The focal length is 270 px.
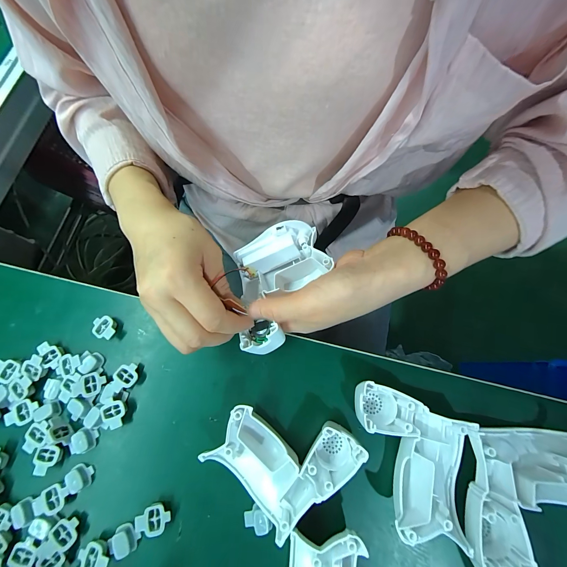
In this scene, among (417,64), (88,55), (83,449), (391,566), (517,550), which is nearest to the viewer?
(417,64)

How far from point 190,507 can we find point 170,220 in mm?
251

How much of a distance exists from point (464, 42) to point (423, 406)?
0.24 m

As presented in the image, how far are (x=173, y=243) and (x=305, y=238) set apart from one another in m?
0.12

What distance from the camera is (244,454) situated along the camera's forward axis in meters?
0.24

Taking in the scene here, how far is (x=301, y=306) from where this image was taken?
0.676ft

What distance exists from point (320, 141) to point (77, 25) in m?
0.17

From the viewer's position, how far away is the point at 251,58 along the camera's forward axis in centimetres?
16.9

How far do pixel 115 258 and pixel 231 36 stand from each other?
41.56 inches

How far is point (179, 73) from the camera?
17.8cm

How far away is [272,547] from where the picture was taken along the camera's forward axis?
0.747ft

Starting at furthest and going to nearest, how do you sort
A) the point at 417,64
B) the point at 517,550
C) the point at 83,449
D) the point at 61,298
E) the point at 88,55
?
the point at 61,298 → the point at 83,449 → the point at 517,550 → the point at 88,55 → the point at 417,64

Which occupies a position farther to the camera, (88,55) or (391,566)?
(391,566)

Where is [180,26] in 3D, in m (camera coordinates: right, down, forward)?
(-0.060, -0.150, 0.158)

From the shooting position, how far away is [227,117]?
20.7 centimetres

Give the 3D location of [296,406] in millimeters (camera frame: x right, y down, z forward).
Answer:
(12, 116, 256)

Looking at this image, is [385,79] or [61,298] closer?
[385,79]

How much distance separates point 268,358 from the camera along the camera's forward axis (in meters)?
0.27

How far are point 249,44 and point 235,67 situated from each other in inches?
0.63

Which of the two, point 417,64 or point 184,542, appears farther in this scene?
point 184,542

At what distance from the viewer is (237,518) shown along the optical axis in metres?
0.23

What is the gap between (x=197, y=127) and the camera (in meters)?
0.23

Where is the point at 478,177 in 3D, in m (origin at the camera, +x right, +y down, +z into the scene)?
(0.156, -0.085, 0.216)
